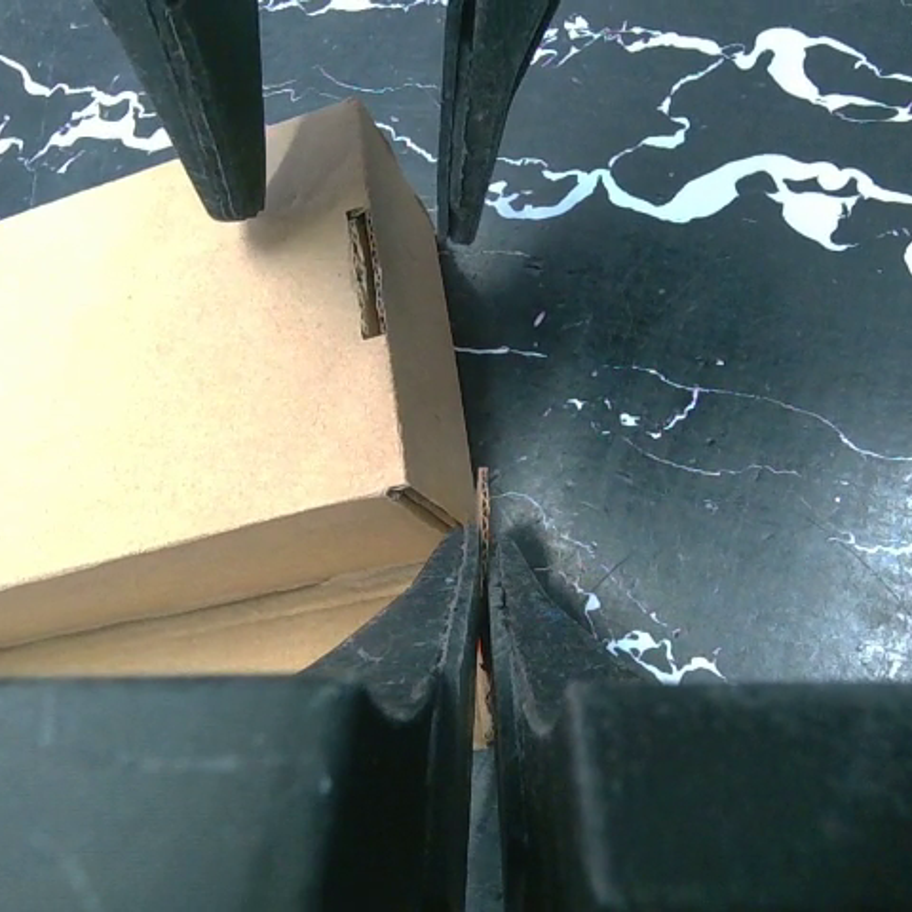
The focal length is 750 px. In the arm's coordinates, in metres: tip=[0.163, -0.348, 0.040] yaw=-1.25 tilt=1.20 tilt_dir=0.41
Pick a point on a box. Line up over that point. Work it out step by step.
Box: at (170, 409)
Where the gripper would land: (510, 578)
Error right in the picture ~ -0.059 m
Error up in the picture ~ 0.026 m
Picture right, in the arm's axes = (cos(yaw), sin(yaw)) = (cos(-1.25), sin(-1.25)) = (0.315, -0.949)
Picture up, in the arm's axes = (-sin(yaw), cos(yaw)) = (0.949, 0.315)
Move = error right * picture right + error up * picture up = -0.059 * (0.315, -0.949) + 0.026 * (0.949, 0.315) = (0.006, 0.064) m
Goal = tip + move = (0.163, -0.348) + (0.006, 0.064) = (0.169, -0.284) m
Distance to move = sqrt(0.006**2 + 0.064**2) = 0.064 m
Lined up already (within 0.02 m)? 0.064 >= 0.02, so no
